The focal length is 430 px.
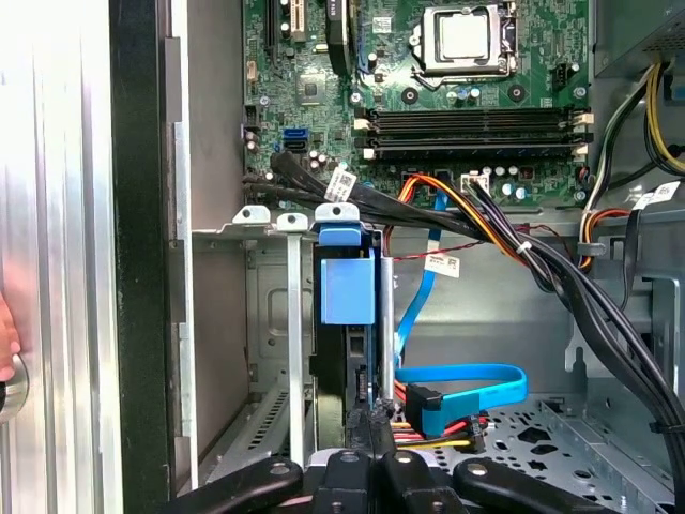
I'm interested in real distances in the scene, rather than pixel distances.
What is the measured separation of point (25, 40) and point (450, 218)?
0.360 m

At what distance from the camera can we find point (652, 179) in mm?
299

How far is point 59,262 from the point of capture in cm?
33.9

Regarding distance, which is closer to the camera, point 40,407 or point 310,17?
point 310,17

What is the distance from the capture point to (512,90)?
0.296 metres

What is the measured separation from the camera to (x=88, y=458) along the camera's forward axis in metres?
0.343

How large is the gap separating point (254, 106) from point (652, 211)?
254 mm

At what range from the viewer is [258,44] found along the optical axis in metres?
0.306

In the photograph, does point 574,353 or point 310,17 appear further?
point 310,17

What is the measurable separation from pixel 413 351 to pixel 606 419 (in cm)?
13.5

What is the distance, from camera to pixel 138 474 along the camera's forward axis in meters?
0.158

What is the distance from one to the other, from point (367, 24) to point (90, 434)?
385 mm

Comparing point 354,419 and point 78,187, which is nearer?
point 354,419

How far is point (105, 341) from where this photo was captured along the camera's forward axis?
1.114ft

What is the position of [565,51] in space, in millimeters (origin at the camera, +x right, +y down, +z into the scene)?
(158, -148, 294)

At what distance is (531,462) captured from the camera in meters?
0.240

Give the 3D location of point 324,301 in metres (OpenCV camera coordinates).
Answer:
(-0.006, 0.015, 0.168)

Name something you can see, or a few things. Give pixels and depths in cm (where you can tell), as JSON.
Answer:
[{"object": "red-and-yellow power plug", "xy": [444, 434], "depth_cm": 17.1}, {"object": "blue data cable", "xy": [471, 379]}]
